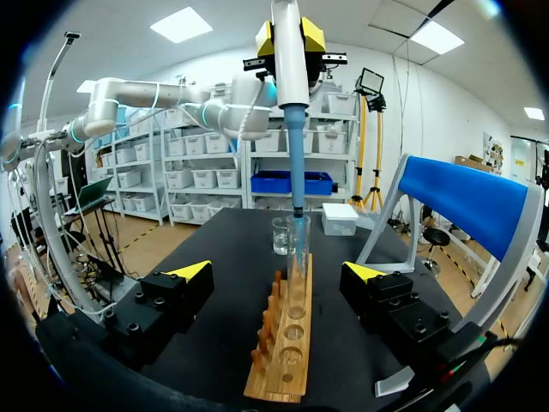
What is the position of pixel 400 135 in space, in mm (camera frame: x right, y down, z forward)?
(1710, -935, 1996)

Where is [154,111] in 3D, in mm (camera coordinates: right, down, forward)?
(-1701, -1248, 1832)

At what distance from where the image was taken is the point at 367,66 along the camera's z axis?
5.844 feet

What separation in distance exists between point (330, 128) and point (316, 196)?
0.696 metres

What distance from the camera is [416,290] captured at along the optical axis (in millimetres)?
270

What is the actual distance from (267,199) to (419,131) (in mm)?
2490

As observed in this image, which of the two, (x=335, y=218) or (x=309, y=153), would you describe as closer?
(x=335, y=218)

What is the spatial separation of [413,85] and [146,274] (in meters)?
4.110

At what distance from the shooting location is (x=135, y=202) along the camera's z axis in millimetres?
2334

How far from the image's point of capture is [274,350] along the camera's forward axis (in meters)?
0.134

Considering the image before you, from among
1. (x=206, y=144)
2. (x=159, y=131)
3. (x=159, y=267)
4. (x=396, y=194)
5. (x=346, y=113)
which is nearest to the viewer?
(x=396, y=194)

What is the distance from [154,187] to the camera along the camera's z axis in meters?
2.106

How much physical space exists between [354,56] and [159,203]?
143.38 inches

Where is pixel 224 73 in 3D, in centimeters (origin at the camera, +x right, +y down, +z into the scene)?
(-78.5, -186.6, 206.5)

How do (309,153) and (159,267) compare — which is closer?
(159,267)

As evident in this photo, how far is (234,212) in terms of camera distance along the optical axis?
0.740 meters

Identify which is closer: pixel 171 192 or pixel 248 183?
pixel 248 183

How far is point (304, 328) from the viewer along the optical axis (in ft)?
0.525

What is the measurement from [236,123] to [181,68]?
3059 millimetres

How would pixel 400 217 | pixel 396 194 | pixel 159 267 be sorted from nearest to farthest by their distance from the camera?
pixel 396 194, pixel 159 267, pixel 400 217

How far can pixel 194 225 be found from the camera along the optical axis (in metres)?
2.305

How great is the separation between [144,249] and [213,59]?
281.0 centimetres

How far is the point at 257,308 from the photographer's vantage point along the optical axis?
282 millimetres
